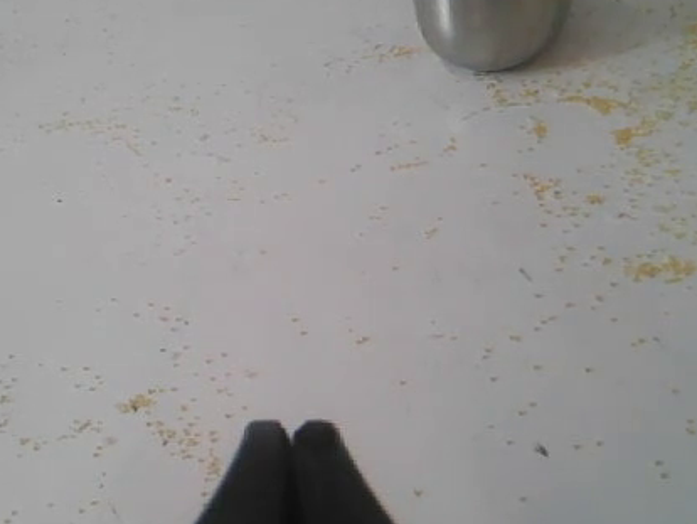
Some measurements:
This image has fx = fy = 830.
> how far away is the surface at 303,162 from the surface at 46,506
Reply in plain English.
The distance from the surface at 46,506 to the surface at 303,162 is 19.4 centimeters.
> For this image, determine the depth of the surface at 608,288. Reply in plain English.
The range from the camera to the surface at 608,288 is 30.3 centimeters.
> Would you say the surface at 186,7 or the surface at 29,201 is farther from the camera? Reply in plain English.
Comparing the surface at 29,201 and the surface at 186,7, the more distant object is the surface at 186,7.
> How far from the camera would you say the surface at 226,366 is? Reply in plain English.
The surface at 226,366 lies at roughly 30.7 centimeters from the camera.
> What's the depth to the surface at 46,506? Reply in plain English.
From the lens, the surface at 46,506 is about 27.5 centimeters away.
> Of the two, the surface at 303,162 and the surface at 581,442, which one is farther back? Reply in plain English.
Between the surface at 303,162 and the surface at 581,442, the more distant from the lens is the surface at 303,162.
